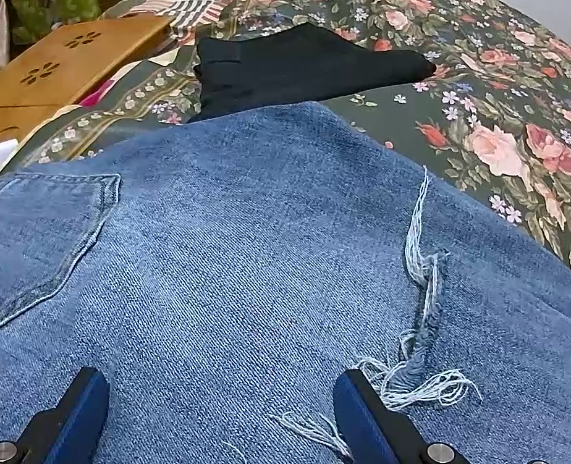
<question>Could you estimate how far pixel (405, 202) is from the camera?
A. 106 mm
B. 71 mm
C. 157 mm</question>
<answer>C.</answer>
<question>depth of pixel (9, 261)
A. 284 mm
B. 135 mm</question>
<answer>B.</answer>
<question>I'd like the distance from the camera to pixel (139, 451).
A. 90 mm
B. 60 mm</question>
<answer>A.</answer>
<question>what's the gap in depth from pixel (311, 320) to pixel (479, 193)
A. 98 mm
B. 53 mm</question>
<answer>A.</answer>
<question>What's the distance from my viewpoint to pixel (401, 66)?
A. 349 mm
B. 654 mm</question>
<answer>A.</answer>
<question>Say the depth of pixel (490, 295).
A. 136 mm
B. 194 mm</question>
<answer>A.</answer>
